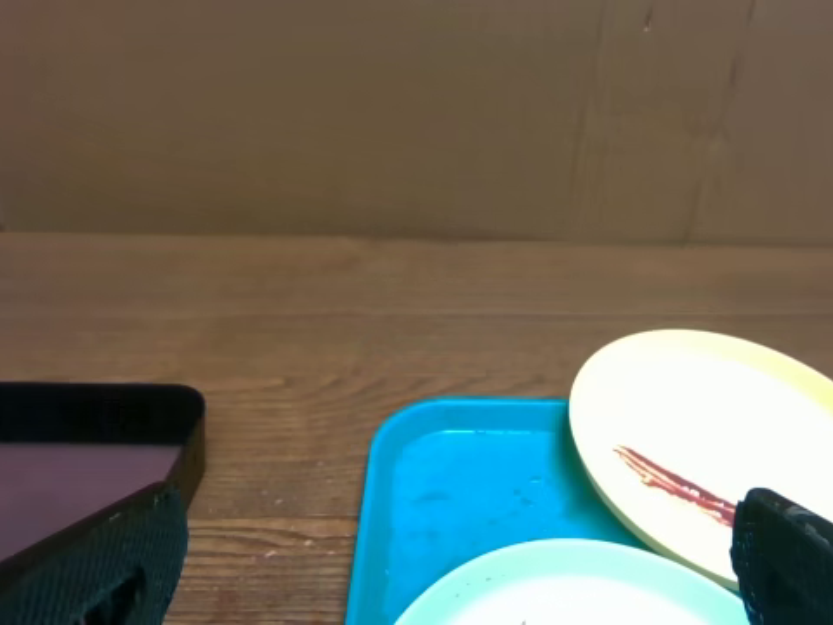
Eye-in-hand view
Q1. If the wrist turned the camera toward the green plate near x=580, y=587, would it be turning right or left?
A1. Right.

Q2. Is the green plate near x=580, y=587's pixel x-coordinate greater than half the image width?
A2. Yes.

